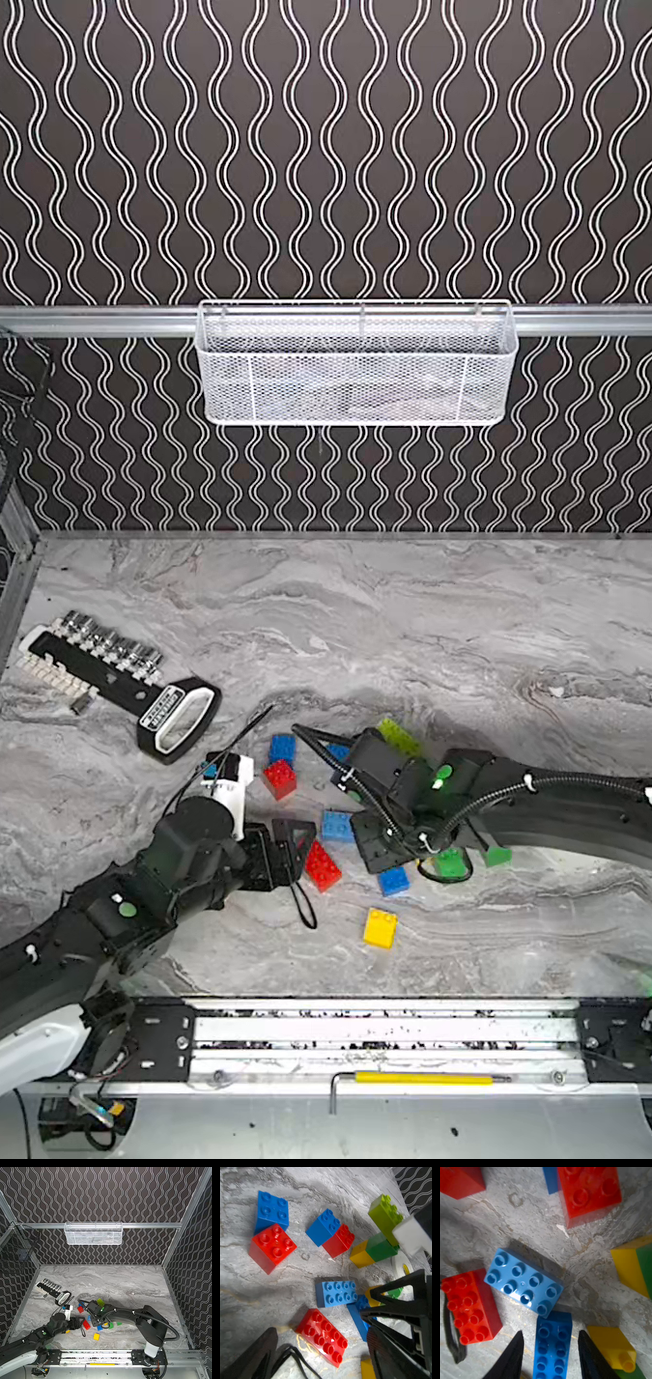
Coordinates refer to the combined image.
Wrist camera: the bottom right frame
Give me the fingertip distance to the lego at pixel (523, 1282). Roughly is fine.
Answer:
5 centimeters
